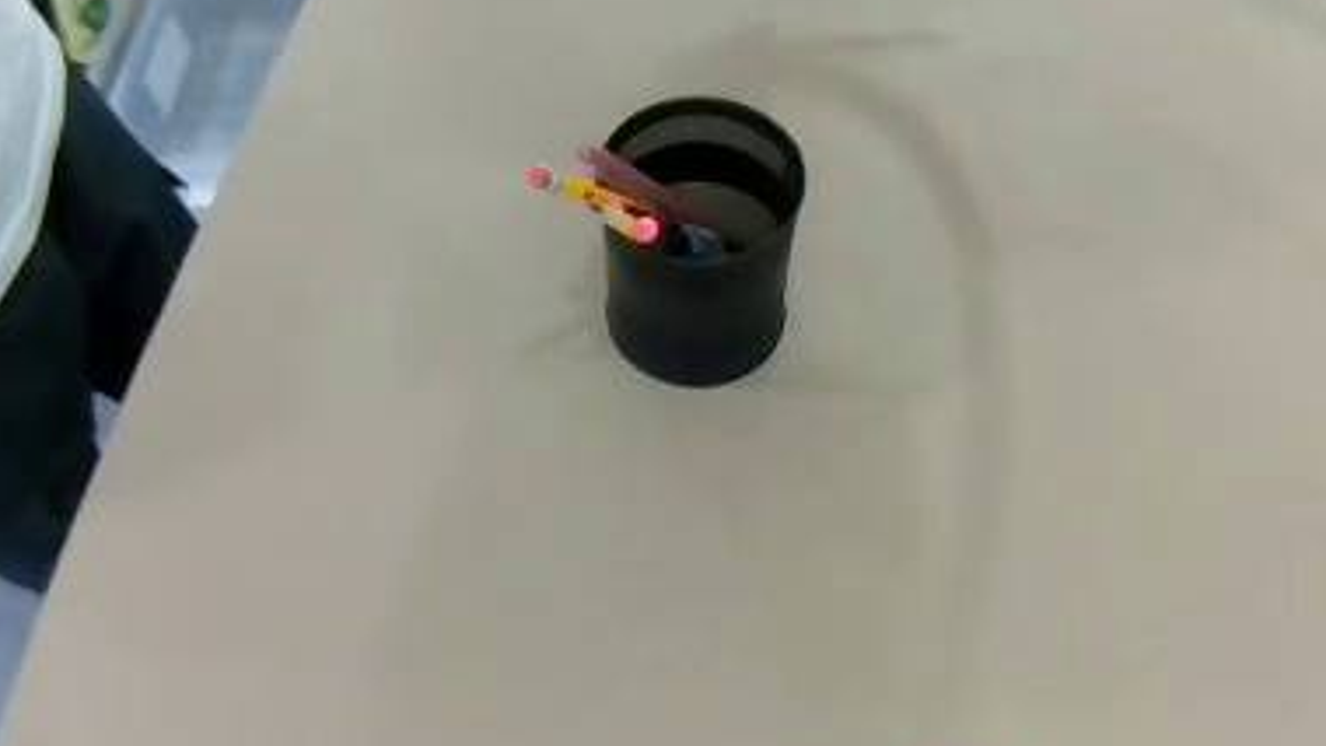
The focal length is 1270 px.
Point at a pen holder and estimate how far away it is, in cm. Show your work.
Pixel: (697, 323)
Edges: (698, 387), (709, 100)
Size in pixels = √((709 − 698)² + (387 − 100)²) = 287 px
Actual size ≈ 12.3 cm
Distance from the camera = focal length × actual size ÷ size in pixels = 1270 × 12.3 ÷ 287 = 54.4 cm
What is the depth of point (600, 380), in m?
0.56
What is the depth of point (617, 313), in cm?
53.8
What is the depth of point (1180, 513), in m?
0.51
